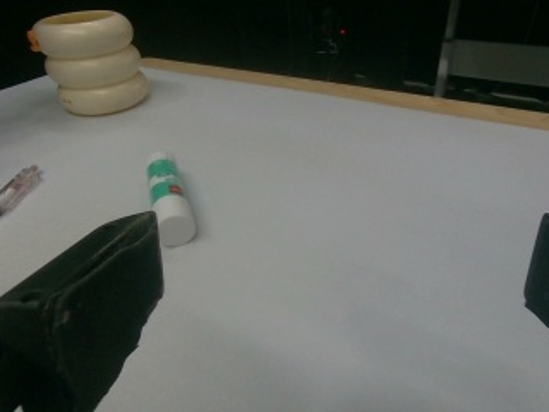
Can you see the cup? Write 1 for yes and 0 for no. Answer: 1
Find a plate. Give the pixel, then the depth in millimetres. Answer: not found
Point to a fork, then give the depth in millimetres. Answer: no fork in this image
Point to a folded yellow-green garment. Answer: can't see any folded yellow-green garment
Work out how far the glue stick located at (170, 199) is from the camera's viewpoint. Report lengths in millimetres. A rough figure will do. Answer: 258 millimeters
